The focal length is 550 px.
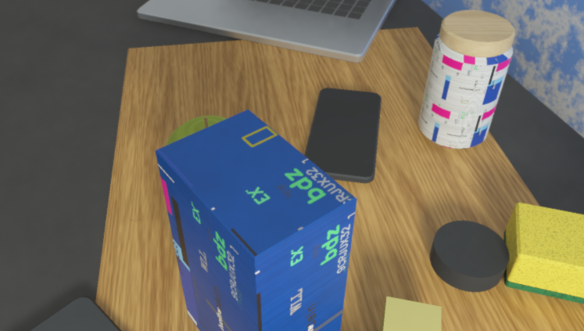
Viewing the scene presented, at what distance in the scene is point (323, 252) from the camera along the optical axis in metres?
0.283

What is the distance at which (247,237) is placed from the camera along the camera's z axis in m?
0.254

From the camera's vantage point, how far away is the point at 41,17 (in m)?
0.756

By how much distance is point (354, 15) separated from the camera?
0.736 meters

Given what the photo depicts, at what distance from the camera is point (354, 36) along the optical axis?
696 millimetres

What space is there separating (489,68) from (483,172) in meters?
0.101

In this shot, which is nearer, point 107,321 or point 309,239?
point 309,239

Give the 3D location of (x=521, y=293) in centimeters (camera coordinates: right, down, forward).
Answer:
(17.5, 9.7, 42.7)

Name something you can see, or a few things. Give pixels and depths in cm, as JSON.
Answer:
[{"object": "laptop", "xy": [283, 6], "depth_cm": 75.6}, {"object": "jar", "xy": [465, 77], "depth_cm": 49.2}, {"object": "cap", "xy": [468, 256], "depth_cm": 42.9}, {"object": "phone", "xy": [345, 134], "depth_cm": 55.5}]

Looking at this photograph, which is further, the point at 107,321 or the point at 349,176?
the point at 349,176

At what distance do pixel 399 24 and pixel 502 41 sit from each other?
289mm

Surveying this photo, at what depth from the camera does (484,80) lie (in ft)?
1.614

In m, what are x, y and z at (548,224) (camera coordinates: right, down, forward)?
(0.196, 0.045, 0.427)

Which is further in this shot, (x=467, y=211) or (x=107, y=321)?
(x=467, y=211)

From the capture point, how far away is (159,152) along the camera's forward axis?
0.298 meters

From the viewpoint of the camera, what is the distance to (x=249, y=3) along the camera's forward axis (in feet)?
2.500

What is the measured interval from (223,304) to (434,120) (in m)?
0.309

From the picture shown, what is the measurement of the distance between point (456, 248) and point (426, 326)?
3.62 inches
